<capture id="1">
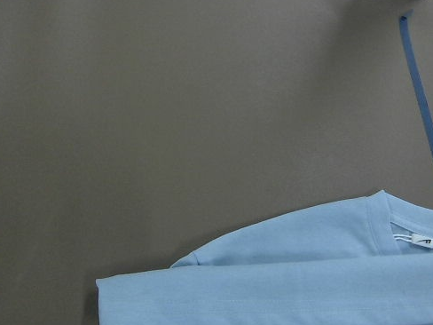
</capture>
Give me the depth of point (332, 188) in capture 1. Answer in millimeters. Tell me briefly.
336 mm.
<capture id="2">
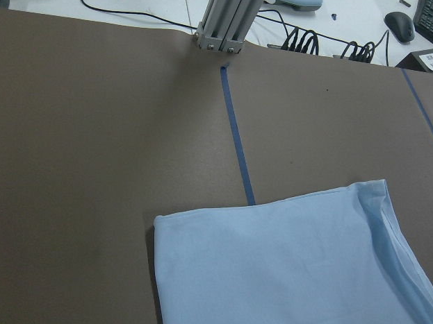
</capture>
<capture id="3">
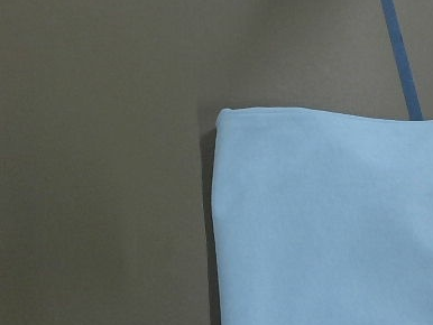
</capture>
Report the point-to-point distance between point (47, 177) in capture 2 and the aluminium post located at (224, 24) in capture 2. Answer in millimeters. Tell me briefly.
They're about 301 mm apart.
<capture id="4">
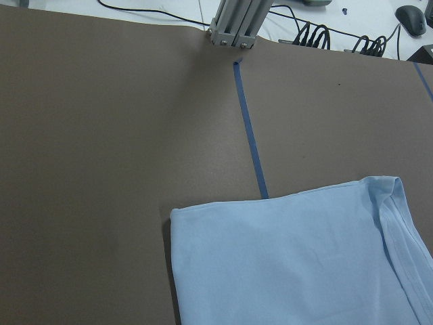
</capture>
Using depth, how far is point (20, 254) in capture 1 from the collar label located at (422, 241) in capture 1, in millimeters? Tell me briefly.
Estimated: 299 mm.
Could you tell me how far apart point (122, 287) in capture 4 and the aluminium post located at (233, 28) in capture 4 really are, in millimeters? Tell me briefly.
It comes to 366 mm.
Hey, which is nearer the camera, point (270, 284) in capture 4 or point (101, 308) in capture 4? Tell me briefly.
Going with point (101, 308) in capture 4.
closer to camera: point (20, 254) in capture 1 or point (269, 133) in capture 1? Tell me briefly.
It's point (20, 254) in capture 1.
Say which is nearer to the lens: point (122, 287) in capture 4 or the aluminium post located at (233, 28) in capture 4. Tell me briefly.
Point (122, 287) in capture 4 is nearer the lens.
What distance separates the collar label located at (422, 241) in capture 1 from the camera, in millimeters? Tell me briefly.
Estimated at 332 mm.
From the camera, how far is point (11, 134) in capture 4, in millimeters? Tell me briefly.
About 326 mm.
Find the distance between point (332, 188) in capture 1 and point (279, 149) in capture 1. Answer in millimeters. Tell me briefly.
Looks like 53 mm.
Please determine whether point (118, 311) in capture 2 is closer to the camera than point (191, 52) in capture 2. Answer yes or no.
Yes.
